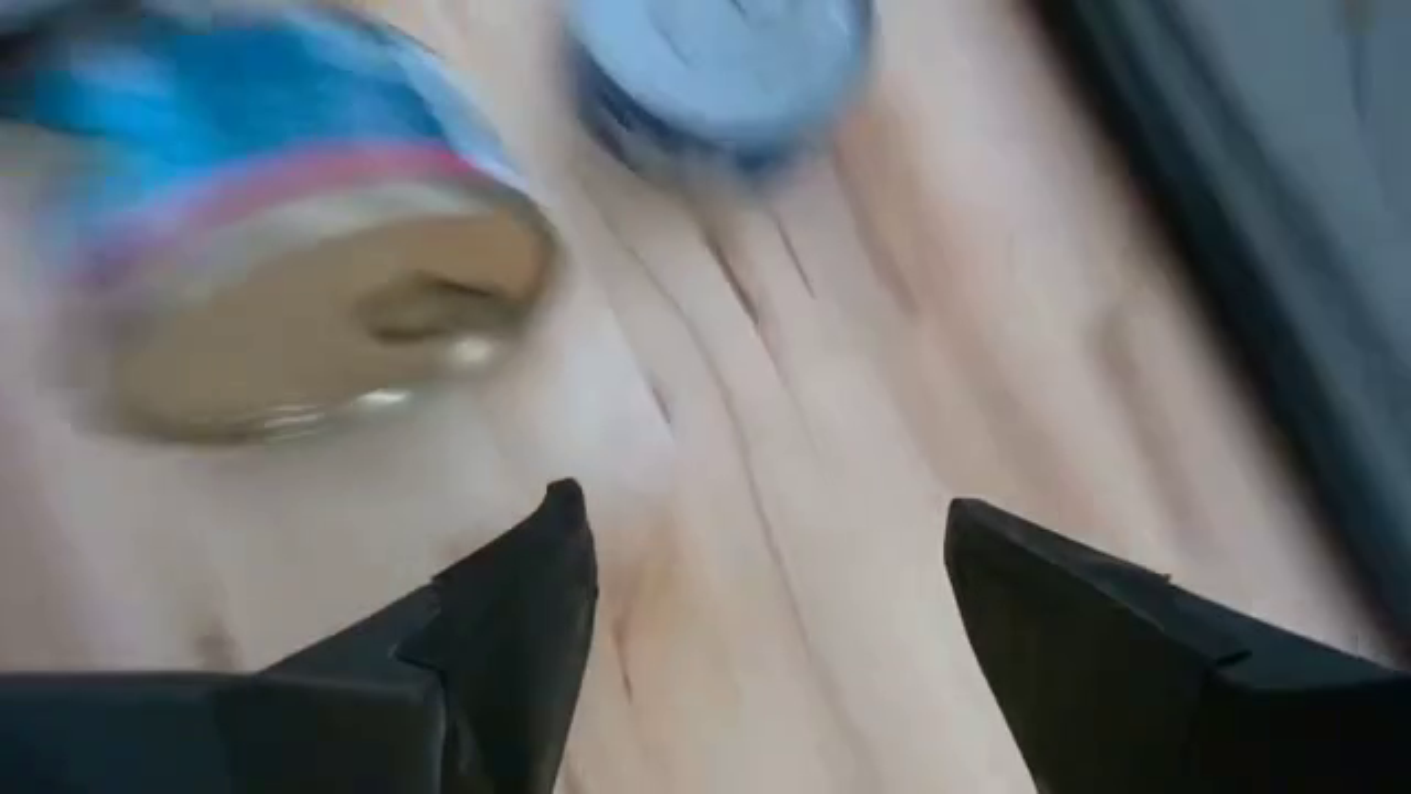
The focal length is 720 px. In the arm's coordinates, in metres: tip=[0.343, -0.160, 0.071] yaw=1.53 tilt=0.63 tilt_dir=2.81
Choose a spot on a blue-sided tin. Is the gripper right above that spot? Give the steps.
Blue-sided tin: at (717, 80)
Where the gripper would land: (696, 541)
Gap right in the image ≈ -0.003 m
Gap up in the image ≈ 0.106 m
Image right, in the arm's axes = (cos(yaw), sin(yaw)) = (cos(1.53), sin(1.53)) = (0.041, 0.999)
Image up, in the arm's axes = (-sin(yaw), cos(yaw)) = (-0.999, 0.041)
Move = gap right × image right + gap up × image up = -0.003 × (0.041, 0.999) + 0.106 × (-0.999, 0.041) = (-0.106, 0.001) m
New position = tip + move = (0.343, -0.160) + (-0.106, 0.001) = (0.237, -0.159) m
Length of the move = √((-0.106)² + 0.001²) = 0.106 m
Lined up (within 0.02 m)? 0.106 ≥ 0.02, so no
